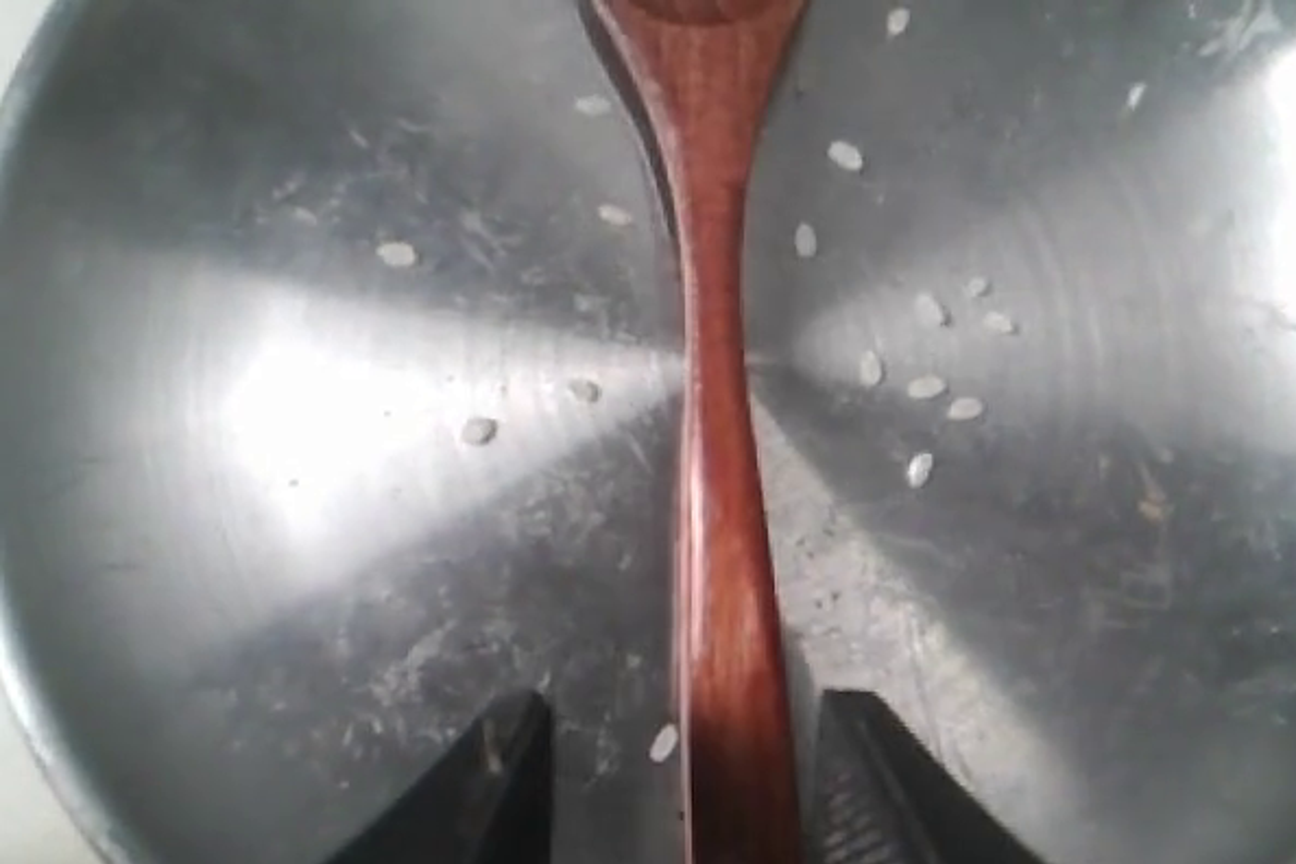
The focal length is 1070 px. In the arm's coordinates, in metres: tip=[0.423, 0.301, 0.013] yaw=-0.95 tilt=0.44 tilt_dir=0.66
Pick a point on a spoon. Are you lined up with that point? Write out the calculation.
Spoon: pixel (701, 60)
Spot straight below the gripper: (690, 744)
Gap right in the picture: about 0.001 m
Gap up in the picture: about 0.092 m
Picture right, in the arm's axes = (cos(yaw), sin(yaw)) = (cos(-0.95), sin(-0.95)) = (0.582, -0.813)
Picture up, in the arm's axes = (-sin(yaw), cos(yaw)) = (0.813, 0.582)
Move = gap right * picture right + gap up * picture up = 0.001 * (0.582, -0.813) + 0.092 * (0.813, 0.582) = (0.075, 0.053) m
Goal = tip + move = (0.423, 0.301) + (0.075, 0.053) = (0.498, 0.354) m
Length of the move = sqrt(0.075^2 + 0.053^2) = 0.092 m
Lined up (within 0.02 m)? 0.092 >= 0.02, so no
